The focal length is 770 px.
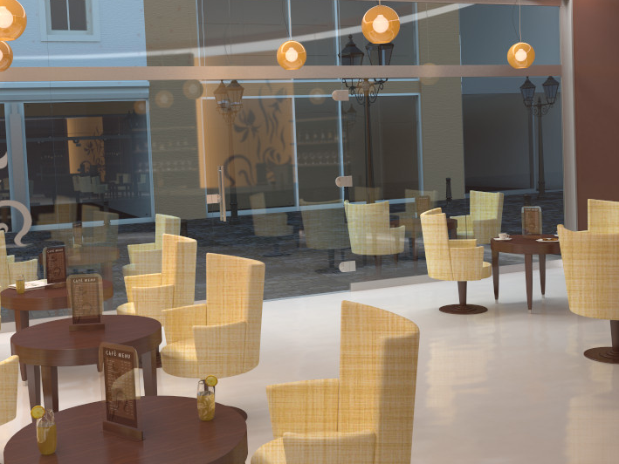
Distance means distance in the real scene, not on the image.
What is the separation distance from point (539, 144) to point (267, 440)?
22.4 ft

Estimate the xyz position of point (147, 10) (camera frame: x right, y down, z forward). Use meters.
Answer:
(-1.70, -2.33, 7.94)

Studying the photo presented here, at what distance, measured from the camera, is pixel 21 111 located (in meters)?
7.52

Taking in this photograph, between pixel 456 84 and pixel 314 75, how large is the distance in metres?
1.91

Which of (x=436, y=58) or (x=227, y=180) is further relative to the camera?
(x=436, y=58)

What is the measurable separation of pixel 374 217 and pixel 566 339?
310 cm

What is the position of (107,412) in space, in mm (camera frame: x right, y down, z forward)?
(-748, 668, 2869)

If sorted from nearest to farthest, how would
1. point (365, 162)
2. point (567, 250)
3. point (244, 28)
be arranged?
point (567, 250)
point (244, 28)
point (365, 162)

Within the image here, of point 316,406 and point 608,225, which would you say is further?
point 608,225

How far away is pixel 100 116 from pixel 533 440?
5334 mm

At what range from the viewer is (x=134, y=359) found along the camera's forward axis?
9.04ft

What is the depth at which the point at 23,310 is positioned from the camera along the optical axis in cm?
575

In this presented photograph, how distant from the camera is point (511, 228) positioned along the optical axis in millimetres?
10061

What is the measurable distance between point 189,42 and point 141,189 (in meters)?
1.66

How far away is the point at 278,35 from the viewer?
337 inches

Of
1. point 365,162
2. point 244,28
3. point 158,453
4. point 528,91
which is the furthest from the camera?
point 528,91

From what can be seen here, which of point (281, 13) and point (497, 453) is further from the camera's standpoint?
point (281, 13)

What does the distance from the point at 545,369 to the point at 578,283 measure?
0.69 meters

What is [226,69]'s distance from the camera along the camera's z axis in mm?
8343

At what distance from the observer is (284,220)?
8775 mm

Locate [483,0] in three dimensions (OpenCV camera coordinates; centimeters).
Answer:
(215, -288, 962)

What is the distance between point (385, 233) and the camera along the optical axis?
30.6 feet

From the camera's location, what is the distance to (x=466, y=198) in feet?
32.0
